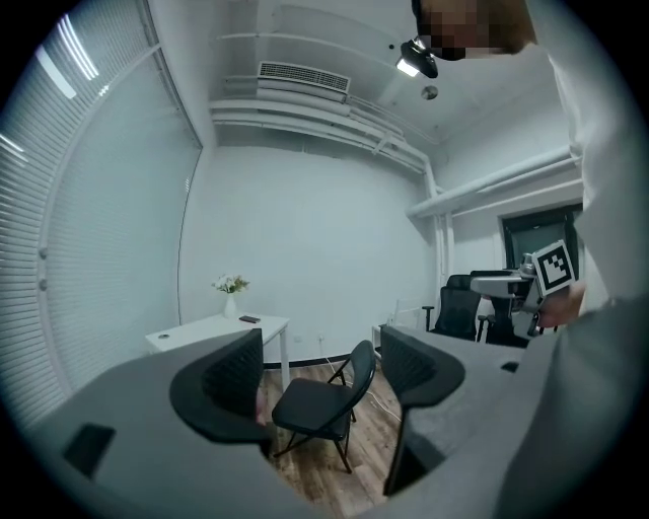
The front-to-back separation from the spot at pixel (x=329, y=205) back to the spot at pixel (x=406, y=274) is 0.3 m.
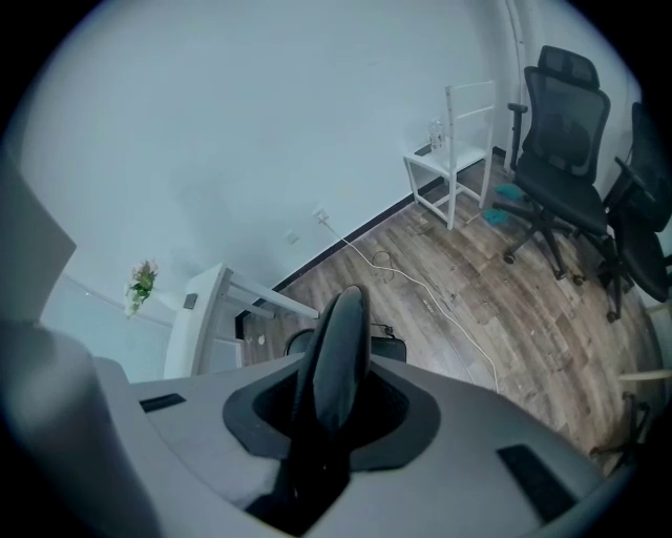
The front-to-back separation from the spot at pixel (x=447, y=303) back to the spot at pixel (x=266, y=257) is 0.4 m.
